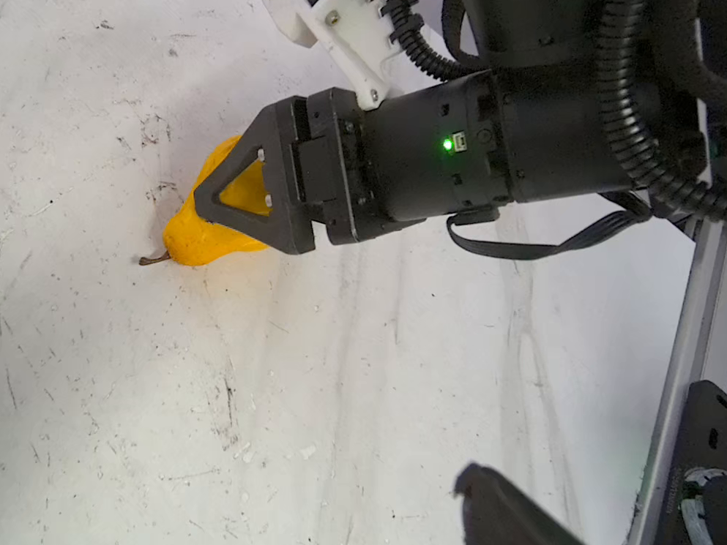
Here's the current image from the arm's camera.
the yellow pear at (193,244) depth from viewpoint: 28.0 cm
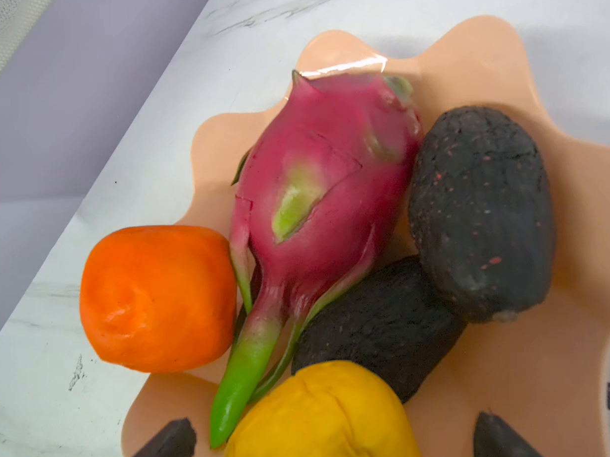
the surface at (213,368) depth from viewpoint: 18.1 cm
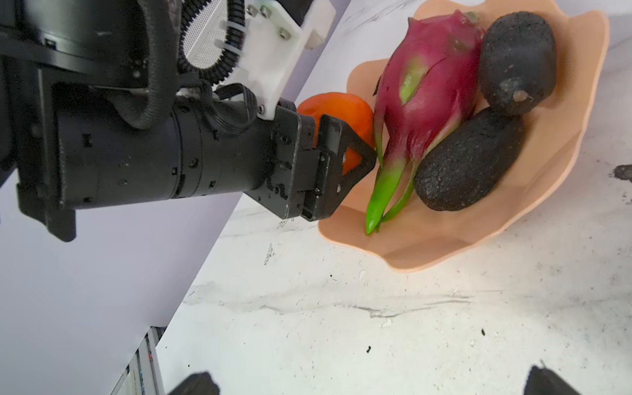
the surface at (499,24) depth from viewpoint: 21.4 cm
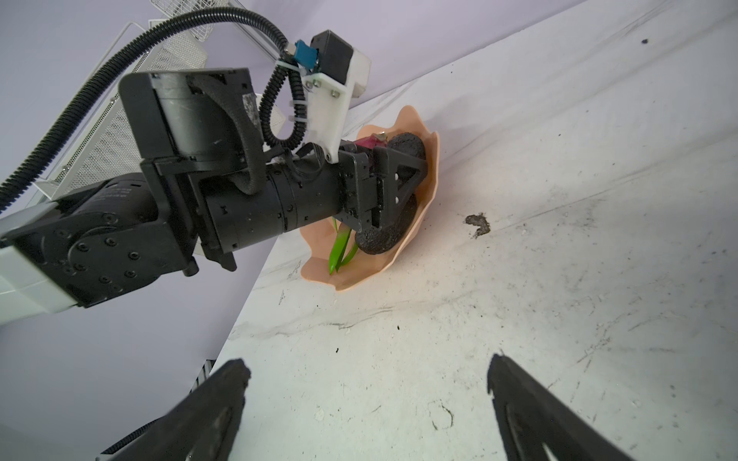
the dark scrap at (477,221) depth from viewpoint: 27.7 cm
